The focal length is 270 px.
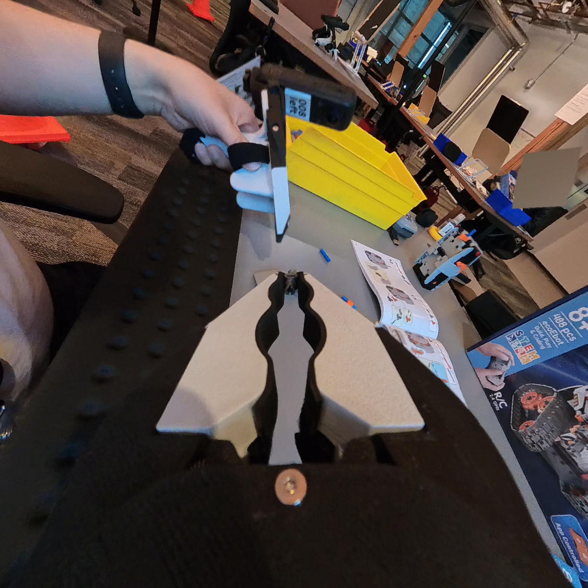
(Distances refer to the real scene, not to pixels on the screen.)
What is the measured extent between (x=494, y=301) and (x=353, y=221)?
12.91 inches

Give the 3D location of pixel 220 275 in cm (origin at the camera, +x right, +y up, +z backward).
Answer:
(-7.1, 1.8, -26.0)

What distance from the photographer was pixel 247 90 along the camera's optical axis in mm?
335

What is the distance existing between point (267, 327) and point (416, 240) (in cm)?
69.1

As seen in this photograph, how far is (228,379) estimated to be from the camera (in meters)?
0.076

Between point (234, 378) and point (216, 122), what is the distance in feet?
0.910

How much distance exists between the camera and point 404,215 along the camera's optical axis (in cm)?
62.7

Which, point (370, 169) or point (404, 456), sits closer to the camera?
point (404, 456)

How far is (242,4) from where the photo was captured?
1517mm

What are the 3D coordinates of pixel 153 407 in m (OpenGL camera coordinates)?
(-0.035, -0.029, -0.068)

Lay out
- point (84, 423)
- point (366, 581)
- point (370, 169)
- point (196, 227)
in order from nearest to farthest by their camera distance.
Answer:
point (366, 581) → point (84, 423) → point (196, 227) → point (370, 169)

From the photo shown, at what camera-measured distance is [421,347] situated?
38.6 cm

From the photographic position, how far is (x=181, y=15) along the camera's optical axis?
11.173 feet

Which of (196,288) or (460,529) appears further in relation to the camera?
(196,288)

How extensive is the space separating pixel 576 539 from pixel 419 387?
425 millimetres

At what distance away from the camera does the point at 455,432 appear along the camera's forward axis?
6.2 centimetres

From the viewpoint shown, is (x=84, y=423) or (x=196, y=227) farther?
(x=196, y=227)

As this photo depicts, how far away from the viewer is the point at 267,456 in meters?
0.201

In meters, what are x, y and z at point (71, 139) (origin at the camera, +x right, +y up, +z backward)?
(-1.037, 0.721, -1.278)

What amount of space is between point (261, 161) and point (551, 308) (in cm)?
43.2

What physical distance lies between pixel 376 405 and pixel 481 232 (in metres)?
2.766

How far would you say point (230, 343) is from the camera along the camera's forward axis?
0.290 ft

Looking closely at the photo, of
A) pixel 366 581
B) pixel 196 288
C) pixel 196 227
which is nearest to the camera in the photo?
pixel 366 581
